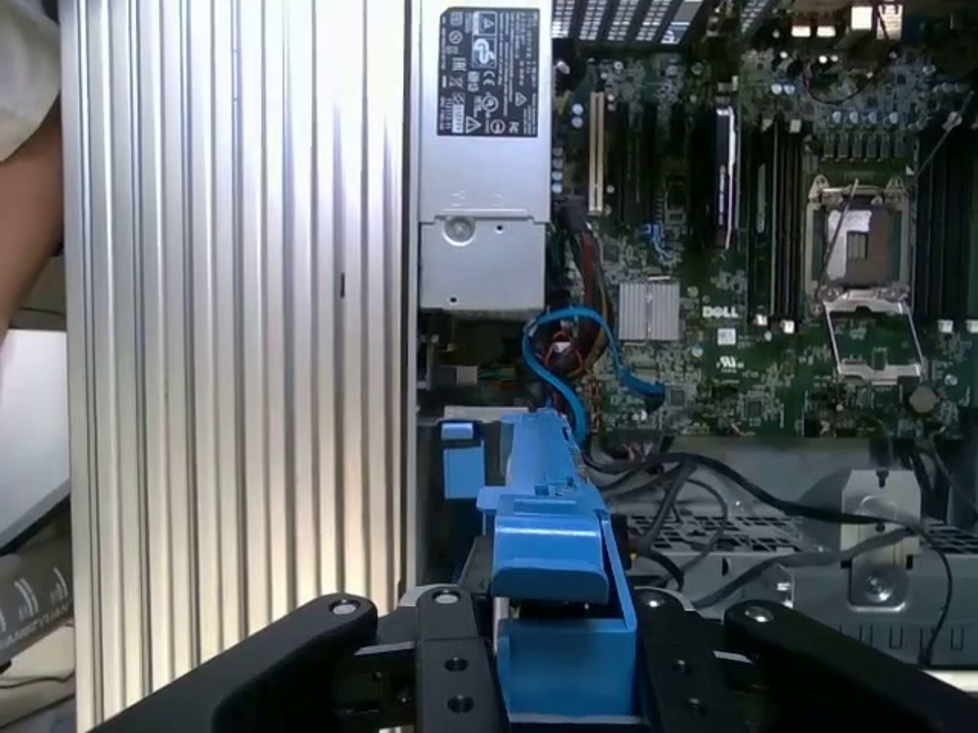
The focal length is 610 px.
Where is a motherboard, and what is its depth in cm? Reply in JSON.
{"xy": [780, 206], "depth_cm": 43.2}
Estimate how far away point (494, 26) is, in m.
0.30
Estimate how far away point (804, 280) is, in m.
0.44
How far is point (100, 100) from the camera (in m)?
0.46
